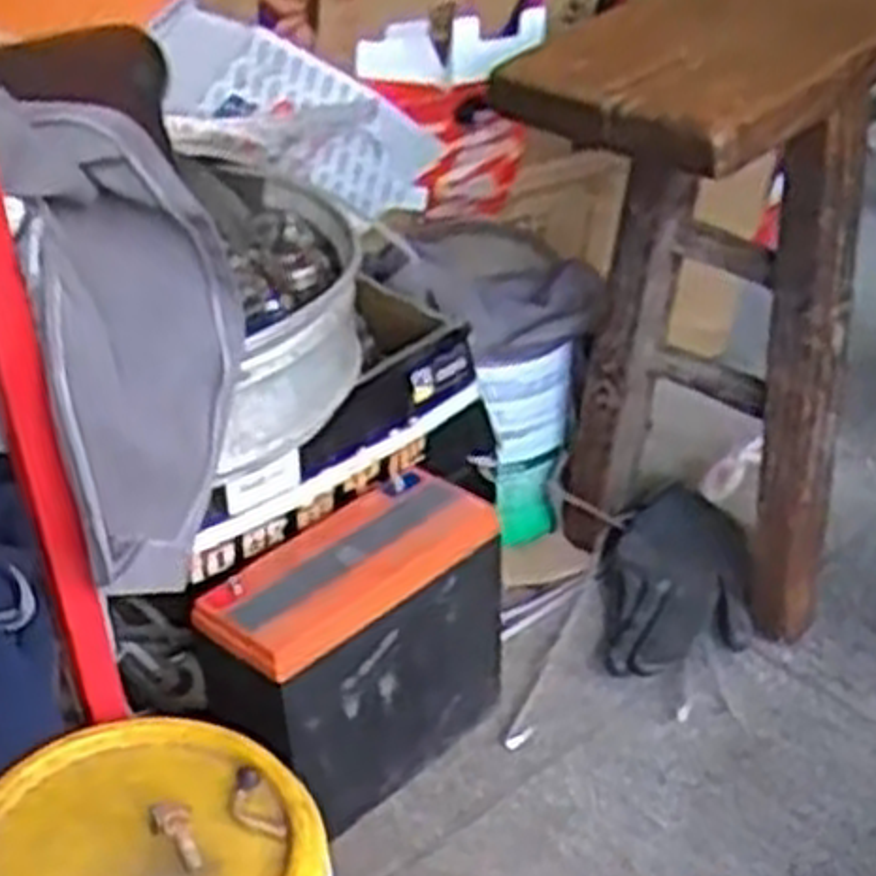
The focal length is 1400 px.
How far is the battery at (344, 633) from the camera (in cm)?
85.5
